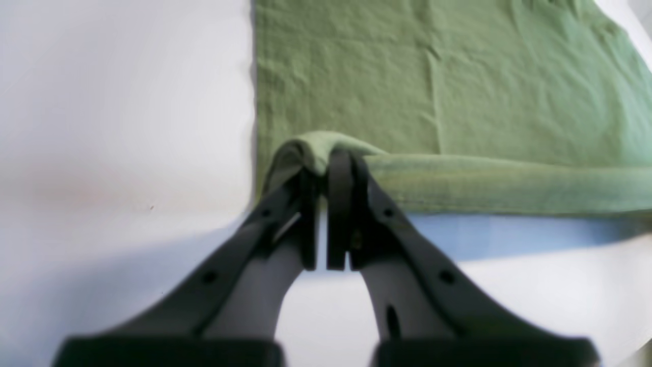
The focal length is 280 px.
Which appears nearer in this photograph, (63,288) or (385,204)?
(385,204)

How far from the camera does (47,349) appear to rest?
0.171m

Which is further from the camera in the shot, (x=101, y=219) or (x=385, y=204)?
(x=101, y=219)

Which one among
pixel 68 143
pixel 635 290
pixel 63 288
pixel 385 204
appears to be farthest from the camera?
pixel 635 290

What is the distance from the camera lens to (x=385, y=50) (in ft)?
1.036

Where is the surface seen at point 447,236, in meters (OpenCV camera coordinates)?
(0.100, 0.043, 0.238)

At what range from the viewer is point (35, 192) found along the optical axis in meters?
0.204

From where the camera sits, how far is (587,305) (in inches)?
9.85

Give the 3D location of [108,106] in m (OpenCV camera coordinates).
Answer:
(-0.193, -0.069, 0.238)

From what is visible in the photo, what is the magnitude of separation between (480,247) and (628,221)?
18.2cm

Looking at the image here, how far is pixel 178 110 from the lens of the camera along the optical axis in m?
0.247

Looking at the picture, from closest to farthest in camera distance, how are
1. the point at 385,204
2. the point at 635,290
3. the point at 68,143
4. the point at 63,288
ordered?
1. the point at 385,204
2. the point at 63,288
3. the point at 68,143
4. the point at 635,290

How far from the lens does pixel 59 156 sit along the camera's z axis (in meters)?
0.216

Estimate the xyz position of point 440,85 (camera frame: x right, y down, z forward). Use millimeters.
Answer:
(118, -109, 298)

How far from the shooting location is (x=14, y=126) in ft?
0.718

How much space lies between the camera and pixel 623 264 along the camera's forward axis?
10.65 inches

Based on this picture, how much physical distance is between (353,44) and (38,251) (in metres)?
0.332

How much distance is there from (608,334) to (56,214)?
1.533 ft

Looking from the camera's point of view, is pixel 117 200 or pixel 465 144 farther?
pixel 465 144

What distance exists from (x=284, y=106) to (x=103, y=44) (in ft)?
0.596

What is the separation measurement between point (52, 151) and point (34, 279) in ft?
0.323

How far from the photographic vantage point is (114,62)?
254mm
